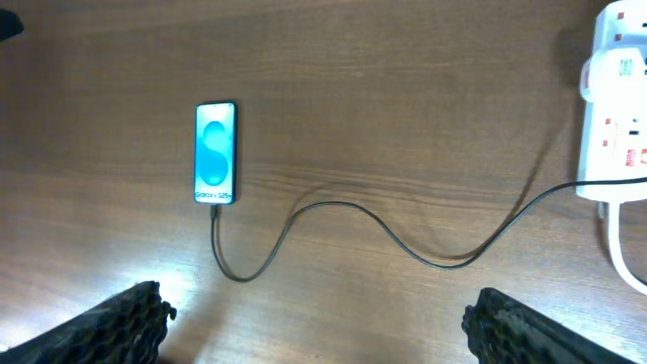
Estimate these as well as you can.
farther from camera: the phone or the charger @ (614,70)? the phone
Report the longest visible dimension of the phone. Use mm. roughly 160 millimeters
